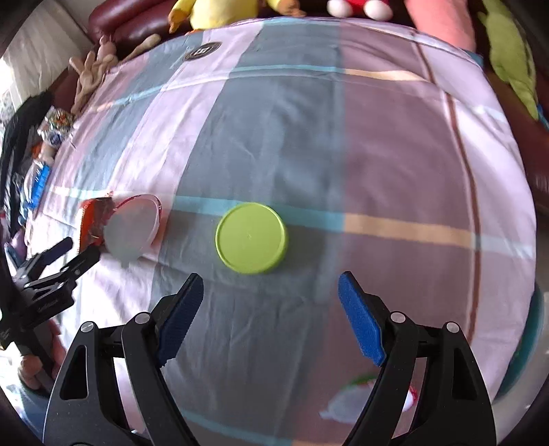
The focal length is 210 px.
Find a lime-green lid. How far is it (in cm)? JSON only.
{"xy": [250, 234], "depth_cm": 15.5}
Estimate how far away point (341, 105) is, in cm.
19.0
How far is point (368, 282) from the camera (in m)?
0.139
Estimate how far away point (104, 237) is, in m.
0.155
